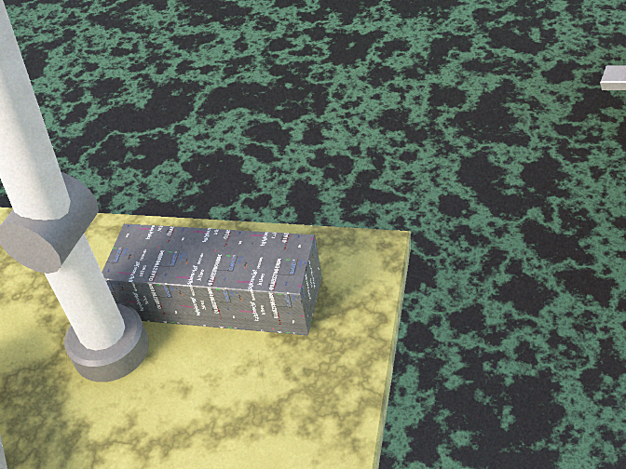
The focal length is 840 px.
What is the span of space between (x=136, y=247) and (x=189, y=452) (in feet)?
0.716

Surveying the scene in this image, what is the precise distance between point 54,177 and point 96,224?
12.84 inches

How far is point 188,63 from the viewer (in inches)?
96.40

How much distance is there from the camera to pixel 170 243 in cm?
85.6

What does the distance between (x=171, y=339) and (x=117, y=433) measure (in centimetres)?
11.3

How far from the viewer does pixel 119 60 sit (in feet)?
8.205

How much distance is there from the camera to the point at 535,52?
229.3 cm

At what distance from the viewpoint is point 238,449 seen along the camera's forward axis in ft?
2.493

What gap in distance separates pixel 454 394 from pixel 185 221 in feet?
2.673

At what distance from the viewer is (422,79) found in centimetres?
226.9

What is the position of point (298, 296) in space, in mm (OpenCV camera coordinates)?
(-14, 58, 794)

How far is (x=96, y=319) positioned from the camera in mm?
781

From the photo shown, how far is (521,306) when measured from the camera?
172.0 cm

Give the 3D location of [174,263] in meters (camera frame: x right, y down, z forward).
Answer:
(-0.138, 0.029, 0.836)

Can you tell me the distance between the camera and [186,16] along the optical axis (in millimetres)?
2628

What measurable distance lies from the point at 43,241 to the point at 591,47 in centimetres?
193.5

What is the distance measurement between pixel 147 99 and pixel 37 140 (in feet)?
5.805

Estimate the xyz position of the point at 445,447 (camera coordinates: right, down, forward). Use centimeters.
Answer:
(23.9, 38.3, 152.4)
